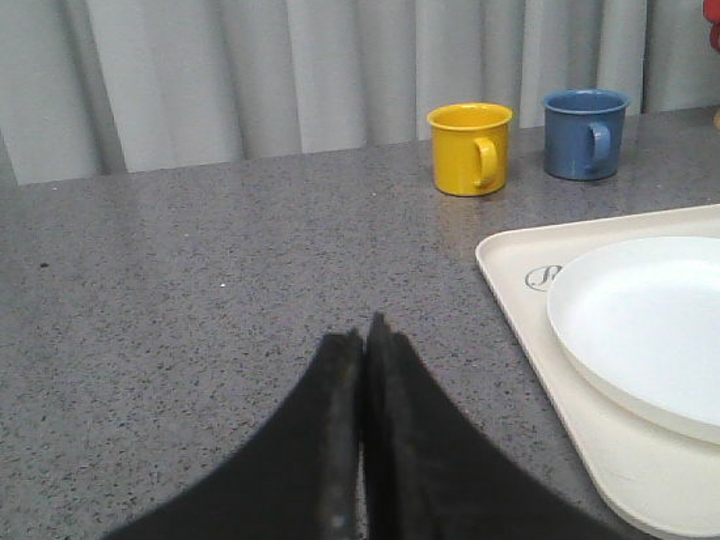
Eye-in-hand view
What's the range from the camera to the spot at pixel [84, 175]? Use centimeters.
The depth is 72cm.
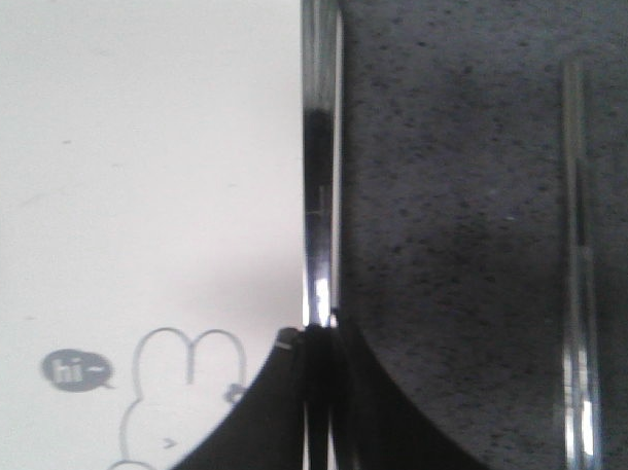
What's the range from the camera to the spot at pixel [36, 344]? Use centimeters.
The depth is 22cm.
